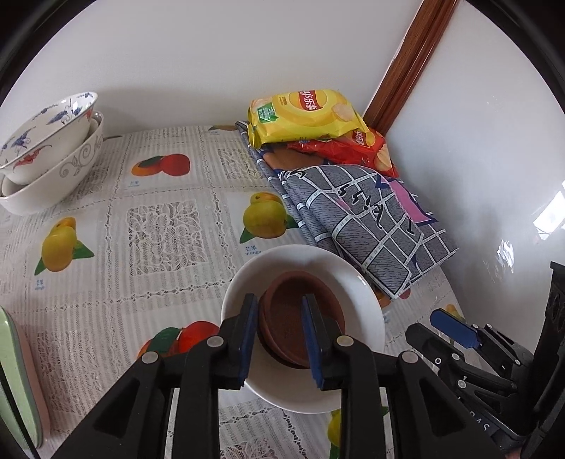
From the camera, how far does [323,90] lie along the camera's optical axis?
286mm

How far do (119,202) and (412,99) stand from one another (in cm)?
63.0

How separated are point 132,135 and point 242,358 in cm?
38.2

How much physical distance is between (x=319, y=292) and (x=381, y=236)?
14.2cm

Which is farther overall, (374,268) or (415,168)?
(415,168)

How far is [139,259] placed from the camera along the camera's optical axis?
17.6cm

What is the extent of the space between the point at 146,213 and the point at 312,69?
405 millimetres

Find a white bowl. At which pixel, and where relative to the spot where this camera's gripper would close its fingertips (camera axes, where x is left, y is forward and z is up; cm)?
(367, 317), offset (-7.1, 2.8, -2.3)

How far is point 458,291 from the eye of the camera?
38.4 cm

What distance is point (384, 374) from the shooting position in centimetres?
6.4

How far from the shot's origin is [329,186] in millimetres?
256

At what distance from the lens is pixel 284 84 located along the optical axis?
1.118 ft

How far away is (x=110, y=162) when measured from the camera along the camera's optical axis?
0.742 ft

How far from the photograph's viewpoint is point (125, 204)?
199mm

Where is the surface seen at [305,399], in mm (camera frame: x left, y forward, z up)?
(-16, 109, -95)

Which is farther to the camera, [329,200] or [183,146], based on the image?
[183,146]

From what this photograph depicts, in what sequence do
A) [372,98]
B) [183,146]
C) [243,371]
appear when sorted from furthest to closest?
[372,98], [183,146], [243,371]

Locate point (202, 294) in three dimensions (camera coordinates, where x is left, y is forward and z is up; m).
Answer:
(0.068, 0.180, -0.043)
